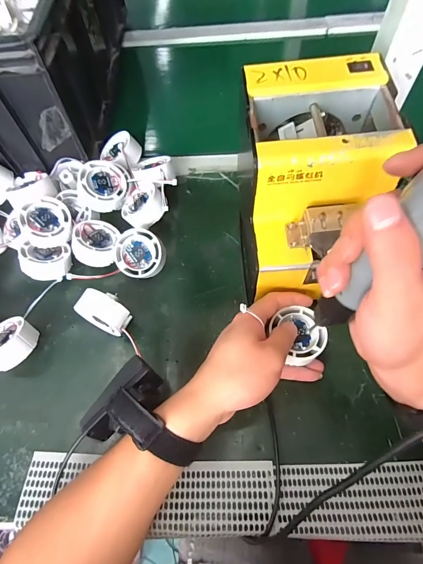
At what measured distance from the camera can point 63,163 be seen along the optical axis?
0.43 meters

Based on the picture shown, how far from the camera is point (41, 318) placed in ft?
1.20

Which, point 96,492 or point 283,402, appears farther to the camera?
point 283,402

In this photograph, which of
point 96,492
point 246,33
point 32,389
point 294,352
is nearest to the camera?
point 96,492

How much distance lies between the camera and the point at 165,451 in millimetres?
231

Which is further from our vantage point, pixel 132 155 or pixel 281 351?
pixel 132 155

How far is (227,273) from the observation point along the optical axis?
0.38 metres

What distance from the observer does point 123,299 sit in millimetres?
371

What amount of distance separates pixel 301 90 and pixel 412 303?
22.7cm

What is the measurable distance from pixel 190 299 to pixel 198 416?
0.15 m

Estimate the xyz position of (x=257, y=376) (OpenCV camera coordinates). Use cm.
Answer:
(3.5, 7.2, 24.0)

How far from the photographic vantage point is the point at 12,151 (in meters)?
0.43

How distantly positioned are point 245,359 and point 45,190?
1.013 feet

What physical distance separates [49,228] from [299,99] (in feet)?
0.94

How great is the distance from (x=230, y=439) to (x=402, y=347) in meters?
0.18

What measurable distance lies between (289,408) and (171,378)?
0.12 meters

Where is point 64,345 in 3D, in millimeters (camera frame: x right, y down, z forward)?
(-161, 71, 348)

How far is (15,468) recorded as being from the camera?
0.29 metres

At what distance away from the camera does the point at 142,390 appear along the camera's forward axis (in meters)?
0.25

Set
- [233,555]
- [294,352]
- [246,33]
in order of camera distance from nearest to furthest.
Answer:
1. [294,352]
2. [233,555]
3. [246,33]

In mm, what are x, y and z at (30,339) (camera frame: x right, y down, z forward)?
(-185, 60, 323)

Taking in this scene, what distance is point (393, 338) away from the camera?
0.17 metres

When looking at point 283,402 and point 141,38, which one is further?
point 141,38
